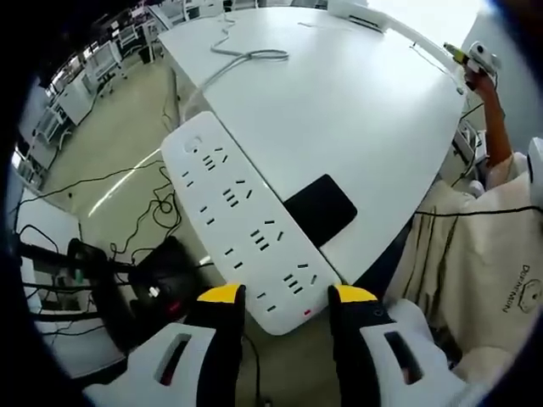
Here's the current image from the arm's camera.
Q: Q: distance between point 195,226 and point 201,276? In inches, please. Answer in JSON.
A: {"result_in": 32.5}
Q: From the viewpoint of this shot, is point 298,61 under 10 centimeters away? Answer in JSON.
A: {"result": false}
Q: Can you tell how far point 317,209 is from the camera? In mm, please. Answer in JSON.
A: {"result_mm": 157}
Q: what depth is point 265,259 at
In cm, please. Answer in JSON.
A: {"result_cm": 12.9}
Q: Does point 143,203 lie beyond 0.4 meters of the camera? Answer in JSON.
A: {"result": true}
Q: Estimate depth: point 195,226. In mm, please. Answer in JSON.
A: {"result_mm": 135}
